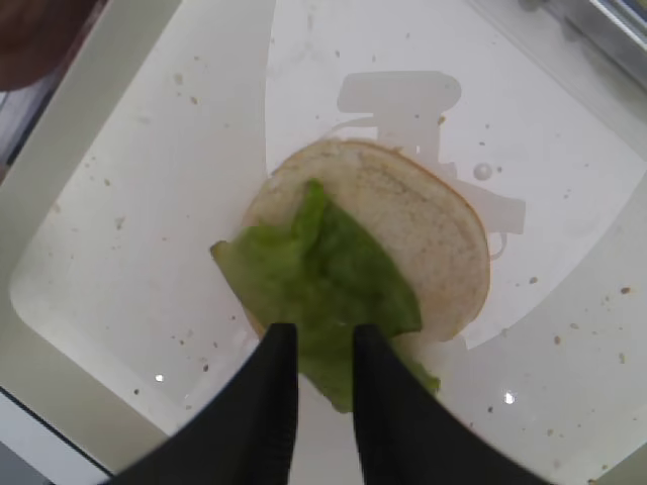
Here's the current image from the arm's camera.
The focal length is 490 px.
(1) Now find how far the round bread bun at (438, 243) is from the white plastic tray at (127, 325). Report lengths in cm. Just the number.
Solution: 13.3
